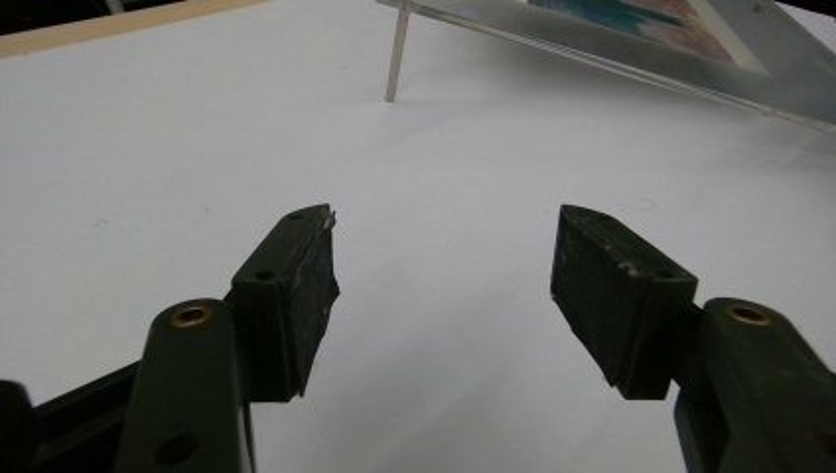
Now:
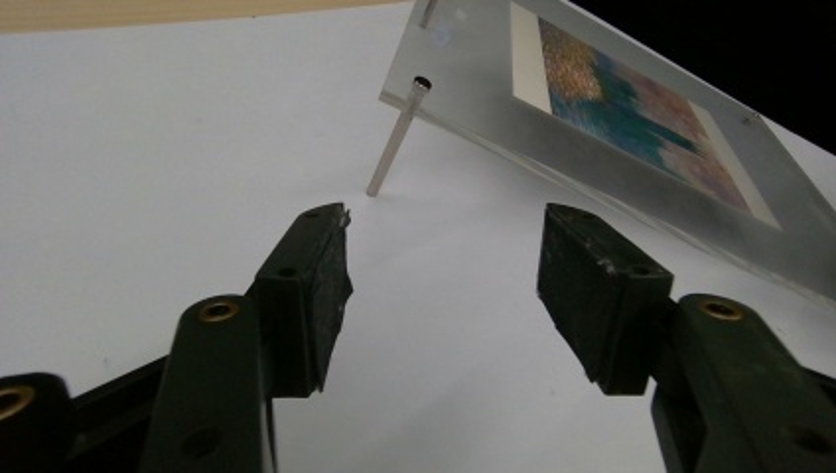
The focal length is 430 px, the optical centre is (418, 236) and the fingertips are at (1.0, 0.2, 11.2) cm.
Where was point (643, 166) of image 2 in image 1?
[618, 34]
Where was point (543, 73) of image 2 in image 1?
out of view
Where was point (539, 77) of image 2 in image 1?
out of view
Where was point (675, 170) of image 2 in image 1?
[653, 37]
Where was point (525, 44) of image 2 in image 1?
out of view
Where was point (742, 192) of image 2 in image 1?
[729, 50]
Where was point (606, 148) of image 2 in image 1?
[578, 24]
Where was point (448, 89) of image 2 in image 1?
out of view
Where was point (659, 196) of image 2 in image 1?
[631, 52]
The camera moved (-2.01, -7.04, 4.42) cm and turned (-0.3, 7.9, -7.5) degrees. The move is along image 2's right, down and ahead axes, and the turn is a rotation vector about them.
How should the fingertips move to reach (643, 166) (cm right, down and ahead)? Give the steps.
Same point in image 1: (618, 34)
Lens distortion: small
With the camera's turn undone = (618, 34) rotated by (0.3, -7.9, 7.5) degrees = (573, 65)
Disparity in y = 65 - 166 = -101 px
Pixels from centre = 65 - 236 = -171 px
Depth = (focal length * move down - pixels from centre * move ahead) / disparity = (430 * (-7.04) - (-171) * 4.42) / (-101) = (-3027.2 - (-755.82)) / (-101) = -2271.38 / (-101) = 22.5 cm
Right of the camera = (x - centre x) * depth / focal length = (643 - 418) * 22.5 / 430 = 11.8 cm
Down from the camera = (y - centre y) * depth / focal length = (166 - 236) * 22.5 / 430 = -3.7 cm
From the fingertips = (right, down, depth) - fingertips = (11.8, -3.7, 22.5) - (1.0, 0.2, 11.2) = (10.8, -3.9, 11.3) cm
Is that point where the fingertips would close? no
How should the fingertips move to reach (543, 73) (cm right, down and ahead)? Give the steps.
Same point in image 1: out of view, so can't triangulate
Depth by eye ≈ 24.2 cm
Right of the camera = (x - centre x) * depth / focal length = (543 - 418) * 24.2 / 430 = 7.0 cm
Down from the camera = (y - centre y) * depth / focal length = (73 - 236) * 24.2 / 430 = -9.2 cm
From the fingertips = (right, down, depth) - fingertips = (7.0, -9.2, 24.2) - (1.0, 0.2, 11.2) = (6.0, -9.4, 13.0) cm
Is that point where the fingertips would close? no
